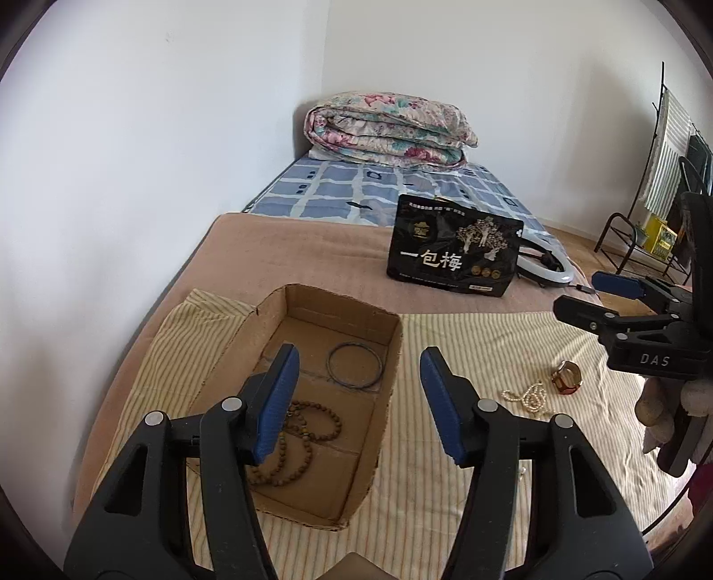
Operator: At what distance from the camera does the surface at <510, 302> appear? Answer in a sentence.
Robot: The depth is 47.4 cm.
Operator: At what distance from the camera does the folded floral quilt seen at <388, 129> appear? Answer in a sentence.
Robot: The depth is 101.5 cm.
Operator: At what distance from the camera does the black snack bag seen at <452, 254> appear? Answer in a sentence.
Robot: The depth is 45.9 cm.
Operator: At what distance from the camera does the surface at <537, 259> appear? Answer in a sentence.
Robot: The depth is 60.9 cm.
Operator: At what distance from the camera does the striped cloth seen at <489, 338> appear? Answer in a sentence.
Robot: The depth is 39.4 cm.
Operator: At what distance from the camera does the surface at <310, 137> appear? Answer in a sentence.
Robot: The depth is 101.8 cm.
